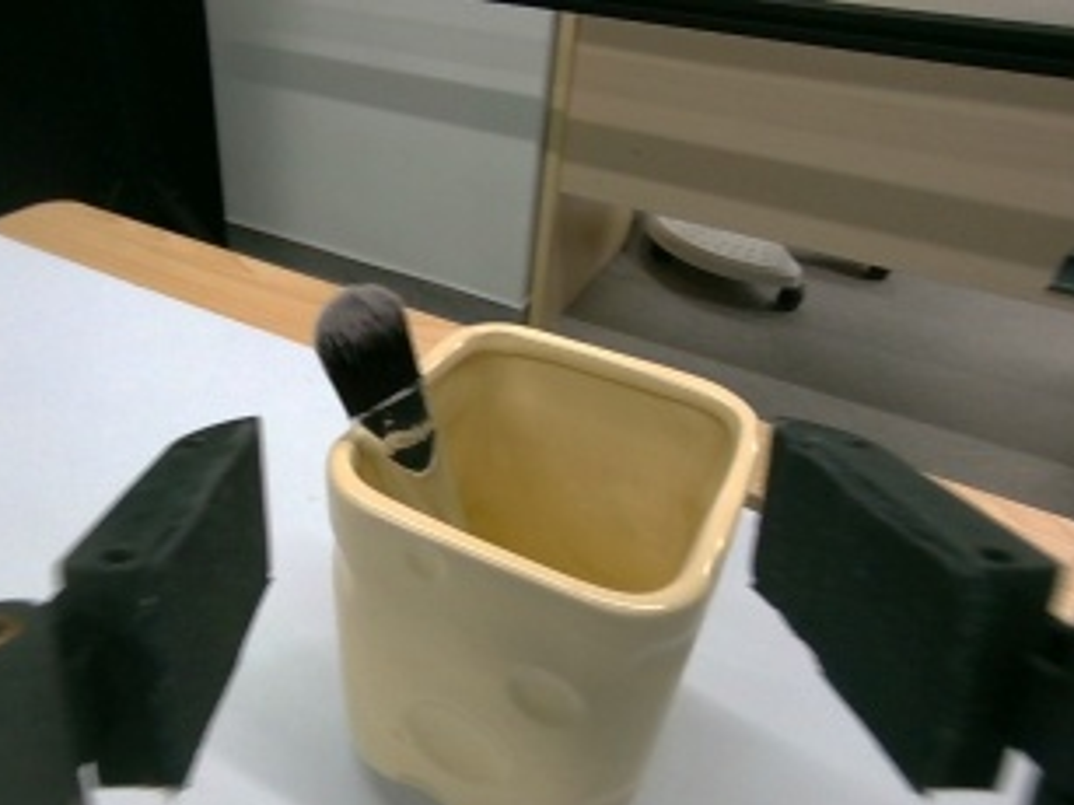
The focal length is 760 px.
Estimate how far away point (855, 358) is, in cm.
160.0
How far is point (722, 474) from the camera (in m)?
0.180
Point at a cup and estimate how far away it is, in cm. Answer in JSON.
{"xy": [523, 589], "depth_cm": 13.7}
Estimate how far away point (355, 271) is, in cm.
171.1
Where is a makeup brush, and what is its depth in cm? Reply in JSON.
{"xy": [362, 337], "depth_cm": 16.3}
